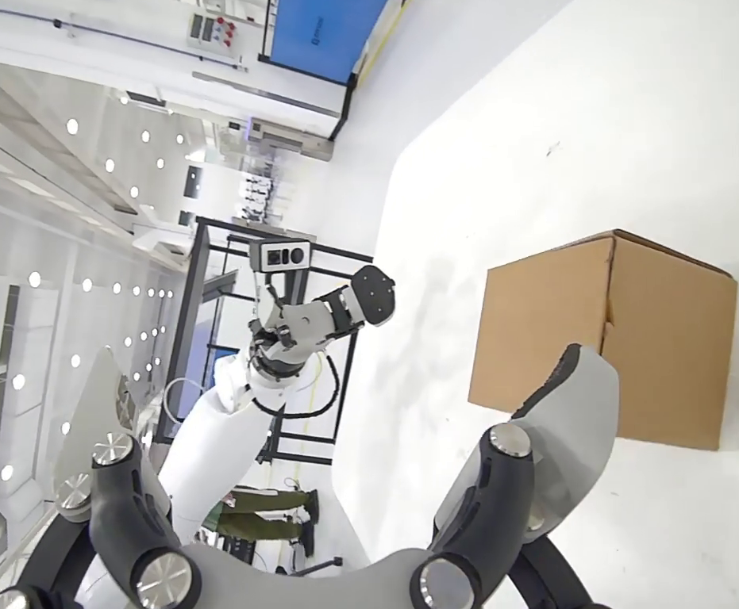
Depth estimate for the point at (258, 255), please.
386 millimetres

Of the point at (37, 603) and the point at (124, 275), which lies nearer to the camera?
the point at (37, 603)

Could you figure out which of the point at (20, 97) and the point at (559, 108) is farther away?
the point at (20, 97)

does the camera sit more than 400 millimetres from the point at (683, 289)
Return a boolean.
false

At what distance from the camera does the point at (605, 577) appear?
212 millimetres

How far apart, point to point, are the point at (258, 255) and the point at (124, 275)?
5960 millimetres

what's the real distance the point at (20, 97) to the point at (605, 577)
4746 millimetres

